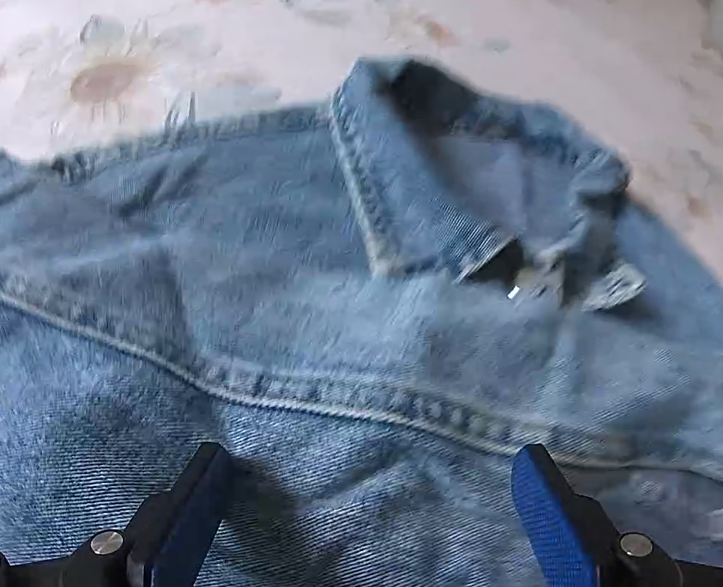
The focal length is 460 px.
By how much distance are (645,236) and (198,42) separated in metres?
0.341

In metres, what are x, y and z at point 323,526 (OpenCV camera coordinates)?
(-0.011, 0.063, 0.115)

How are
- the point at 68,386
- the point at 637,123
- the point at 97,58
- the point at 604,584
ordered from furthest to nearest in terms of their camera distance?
the point at 637,123, the point at 97,58, the point at 68,386, the point at 604,584

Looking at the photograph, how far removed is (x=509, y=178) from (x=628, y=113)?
0.262 metres

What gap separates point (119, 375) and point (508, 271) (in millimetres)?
144

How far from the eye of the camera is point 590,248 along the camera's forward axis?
203mm

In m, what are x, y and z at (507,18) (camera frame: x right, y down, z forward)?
(0.170, -0.330, 0.460)

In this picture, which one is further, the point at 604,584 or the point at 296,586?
the point at 296,586

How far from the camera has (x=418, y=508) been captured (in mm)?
122

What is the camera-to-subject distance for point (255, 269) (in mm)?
164

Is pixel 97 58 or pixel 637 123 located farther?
pixel 637 123

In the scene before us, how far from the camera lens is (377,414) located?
5.10 inches

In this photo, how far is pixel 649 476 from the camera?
14.1 centimetres

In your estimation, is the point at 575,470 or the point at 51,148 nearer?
the point at 575,470

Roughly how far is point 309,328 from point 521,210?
12.4 centimetres

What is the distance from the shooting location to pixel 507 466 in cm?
13.2

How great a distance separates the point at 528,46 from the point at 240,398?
0.453m

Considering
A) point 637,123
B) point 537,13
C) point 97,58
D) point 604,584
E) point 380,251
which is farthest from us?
point 537,13

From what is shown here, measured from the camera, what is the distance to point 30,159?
20.5 centimetres

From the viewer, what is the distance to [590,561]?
0.063 meters

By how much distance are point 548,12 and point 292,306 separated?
621 millimetres

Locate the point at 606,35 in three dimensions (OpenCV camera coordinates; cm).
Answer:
(35.9, -39.3, 54.1)

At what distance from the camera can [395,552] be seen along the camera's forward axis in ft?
0.372
